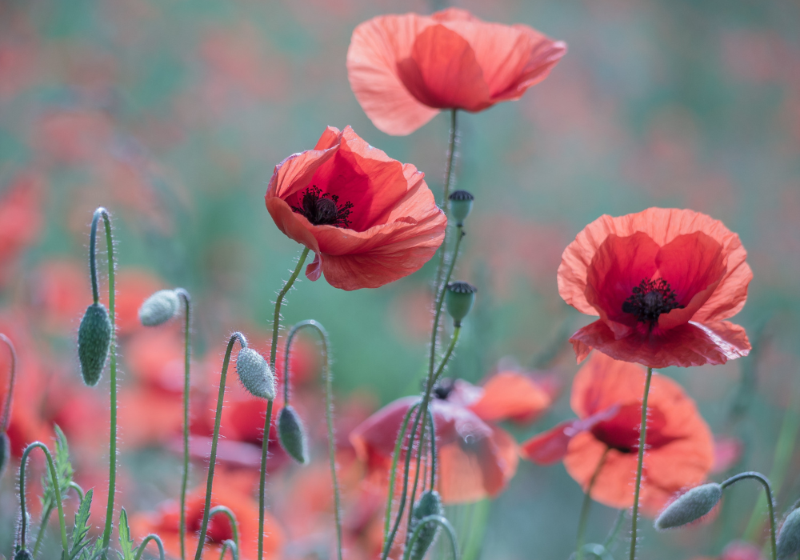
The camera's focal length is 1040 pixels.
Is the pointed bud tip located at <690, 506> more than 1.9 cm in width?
No.
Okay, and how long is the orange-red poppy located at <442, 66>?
6.6 cm.
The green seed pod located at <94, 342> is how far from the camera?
26.5 cm.
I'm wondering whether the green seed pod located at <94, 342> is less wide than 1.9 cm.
Yes.
